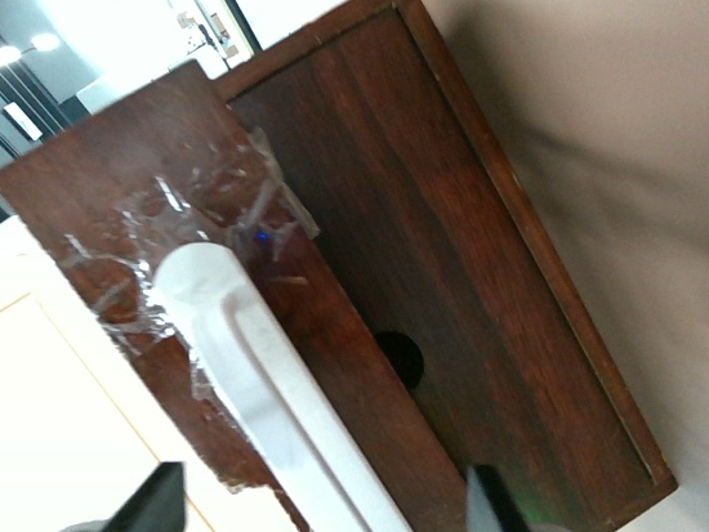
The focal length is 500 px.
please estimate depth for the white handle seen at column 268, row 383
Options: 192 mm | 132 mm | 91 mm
192 mm
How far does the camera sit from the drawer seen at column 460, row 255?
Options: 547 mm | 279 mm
279 mm
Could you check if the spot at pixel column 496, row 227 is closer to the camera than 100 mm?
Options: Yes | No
No
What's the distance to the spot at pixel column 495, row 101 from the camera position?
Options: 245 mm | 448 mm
245 mm
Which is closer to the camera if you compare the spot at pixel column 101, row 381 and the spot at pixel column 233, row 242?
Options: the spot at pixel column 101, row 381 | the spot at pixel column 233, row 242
the spot at pixel column 233, row 242
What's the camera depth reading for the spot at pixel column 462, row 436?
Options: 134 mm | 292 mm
292 mm
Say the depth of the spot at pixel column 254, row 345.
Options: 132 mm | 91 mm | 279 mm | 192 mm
192 mm
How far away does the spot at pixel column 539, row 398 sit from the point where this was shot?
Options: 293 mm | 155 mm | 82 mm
293 mm
